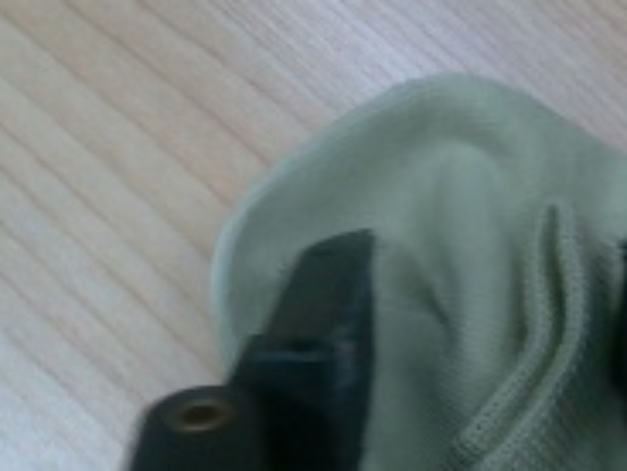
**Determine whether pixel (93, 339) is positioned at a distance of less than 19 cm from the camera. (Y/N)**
Y

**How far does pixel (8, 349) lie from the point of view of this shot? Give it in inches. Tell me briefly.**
Looking through the camera, pixel (8, 349) is about 4.7 in away.

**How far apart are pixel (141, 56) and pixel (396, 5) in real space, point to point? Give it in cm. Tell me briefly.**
Pixel (141, 56) and pixel (396, 5) sit about 4.5 cm from each other.

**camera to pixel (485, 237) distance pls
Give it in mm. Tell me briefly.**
In this image, the depth of pixel (485, 237) is roughly 96 mm.

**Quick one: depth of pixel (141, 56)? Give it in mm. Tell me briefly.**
The camera sees pixel (141, 56) at a depth of 133 mm.

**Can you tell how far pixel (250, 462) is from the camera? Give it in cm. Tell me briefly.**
The z-distance from the camera to pixel (250, 462) is 6.3 cm.

